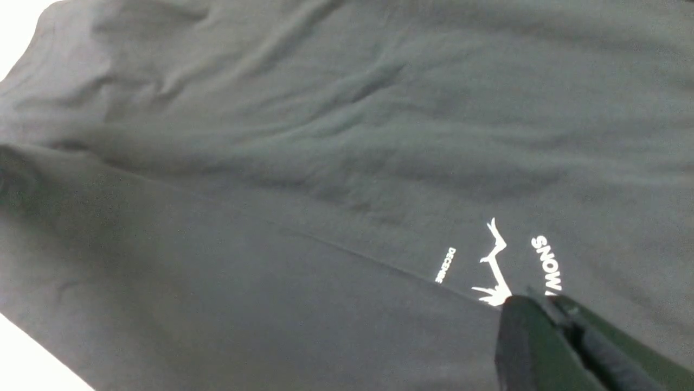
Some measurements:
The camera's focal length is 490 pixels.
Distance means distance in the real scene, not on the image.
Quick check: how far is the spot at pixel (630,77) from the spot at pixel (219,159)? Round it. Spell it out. Thirty centimetres.
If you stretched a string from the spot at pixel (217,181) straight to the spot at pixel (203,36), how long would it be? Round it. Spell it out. Thirteen centimetres.
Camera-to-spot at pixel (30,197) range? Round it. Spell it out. Thirty-nine centimetres.
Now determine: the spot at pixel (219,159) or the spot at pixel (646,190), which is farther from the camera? The spot at pixel (219,159).
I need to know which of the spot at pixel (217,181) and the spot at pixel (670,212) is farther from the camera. The spot at pixel (217,181).
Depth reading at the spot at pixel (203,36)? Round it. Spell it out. Forty-one centimetres.
